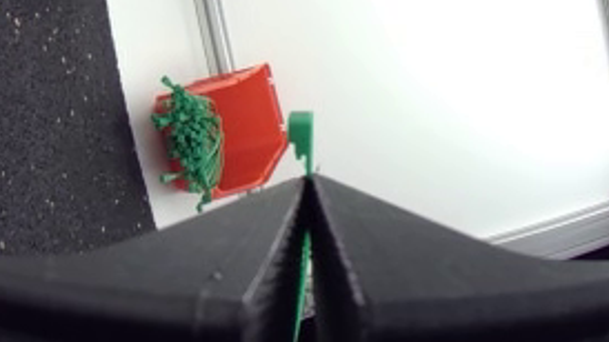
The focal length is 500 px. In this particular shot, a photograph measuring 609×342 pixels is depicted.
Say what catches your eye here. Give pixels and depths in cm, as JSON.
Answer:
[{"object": "red box", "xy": [243, 125], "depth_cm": 82.1}]

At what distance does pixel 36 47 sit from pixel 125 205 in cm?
19.5

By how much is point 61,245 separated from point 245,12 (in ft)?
2.058

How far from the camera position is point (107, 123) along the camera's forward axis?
0.507m

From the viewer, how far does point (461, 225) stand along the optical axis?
92.8 centimetres

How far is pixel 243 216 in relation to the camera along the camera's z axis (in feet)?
0.262

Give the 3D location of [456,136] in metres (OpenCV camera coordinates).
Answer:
(0.277, -0.056, 0.891)

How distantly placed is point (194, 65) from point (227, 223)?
794 millimetres

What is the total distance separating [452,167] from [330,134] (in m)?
0.235

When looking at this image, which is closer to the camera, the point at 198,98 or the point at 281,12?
the point at 198,98

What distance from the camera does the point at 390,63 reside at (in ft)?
2.888

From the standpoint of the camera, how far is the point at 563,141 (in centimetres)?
86.2

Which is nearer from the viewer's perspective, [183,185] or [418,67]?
[183,185]

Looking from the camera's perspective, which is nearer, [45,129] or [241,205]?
[241,205]

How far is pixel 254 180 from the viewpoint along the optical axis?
2.183 feet

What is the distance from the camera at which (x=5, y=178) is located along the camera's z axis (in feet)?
1.126

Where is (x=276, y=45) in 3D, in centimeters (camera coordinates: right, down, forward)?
(-5.1, -23.0, 90.5)

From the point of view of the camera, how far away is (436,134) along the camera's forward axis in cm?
89.7
